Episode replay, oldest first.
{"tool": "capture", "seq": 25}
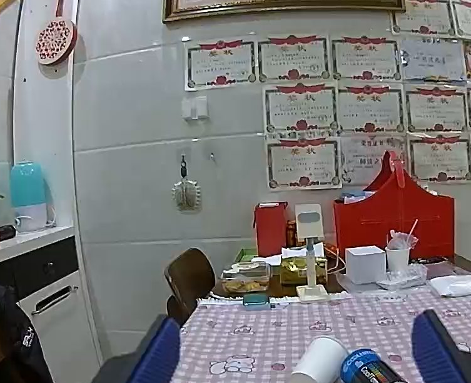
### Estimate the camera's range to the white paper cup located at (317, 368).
Approx. 0.5 m.

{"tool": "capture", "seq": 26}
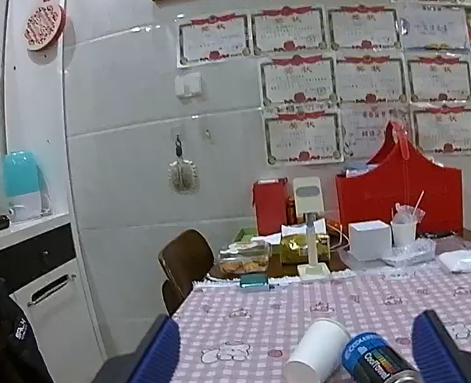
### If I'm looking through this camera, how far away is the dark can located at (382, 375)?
Approx. 0.4 m.

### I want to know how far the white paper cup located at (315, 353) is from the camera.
Approx. 0.4 m.

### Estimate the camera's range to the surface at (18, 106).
Approx. 1.5 m.

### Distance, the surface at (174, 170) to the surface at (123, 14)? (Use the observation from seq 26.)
Approx. 0.7 m.

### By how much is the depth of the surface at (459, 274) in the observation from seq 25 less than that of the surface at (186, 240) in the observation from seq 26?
0.2 m.

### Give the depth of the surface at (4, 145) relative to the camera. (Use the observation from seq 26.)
Approx. 1.6 m.

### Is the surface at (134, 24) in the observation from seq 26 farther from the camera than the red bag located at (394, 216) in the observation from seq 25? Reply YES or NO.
YES.

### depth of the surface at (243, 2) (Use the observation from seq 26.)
Approx. 1.4 m.

